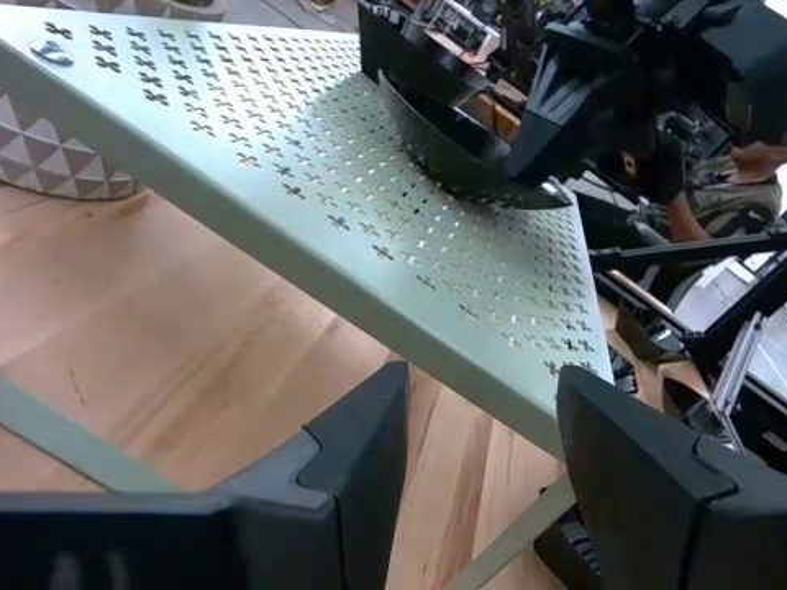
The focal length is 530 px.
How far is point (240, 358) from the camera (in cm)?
29.8
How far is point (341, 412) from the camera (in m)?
0.080
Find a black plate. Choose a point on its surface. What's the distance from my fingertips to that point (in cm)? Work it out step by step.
Where the fingertips would meet: pixel (495, 392), depth ~ 11.0 cm
Black plate: pixel (415, 59), depth ~ 27.0 cm
Ahead = object depth - fingertip depth = 27.0 - 11.0 = 16.0 cm
Right of the fingertips ~ -2.6 cm
Down from the fingertips ~ -14.1 cm
Straight-line distance = sqrt(ahead**2 + right**2 + down**2) = sqrt(16.0**2 + (-2.6)**2 + (-14.1)**2) = 21.5 cm
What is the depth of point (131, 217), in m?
0.332
